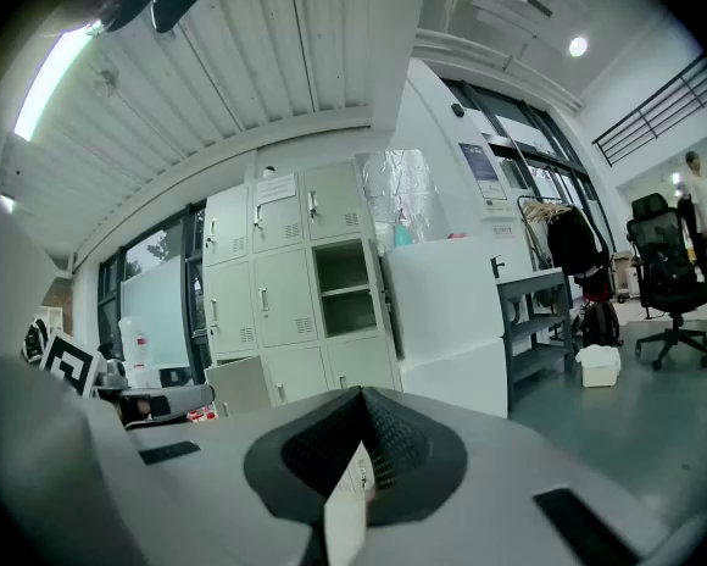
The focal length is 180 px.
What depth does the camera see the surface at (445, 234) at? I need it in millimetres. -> Estimated at 900 millimetres.
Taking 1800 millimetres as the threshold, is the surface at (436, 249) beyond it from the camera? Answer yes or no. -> no
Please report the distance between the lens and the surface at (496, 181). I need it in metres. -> 1.410 metres.
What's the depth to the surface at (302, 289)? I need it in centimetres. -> It's about 82.1 centimetres away.
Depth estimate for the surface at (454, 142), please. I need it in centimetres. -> Approximately 150.1 centimetres.
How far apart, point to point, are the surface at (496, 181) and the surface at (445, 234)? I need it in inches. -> Roughly 50.7 inches in a straight line.
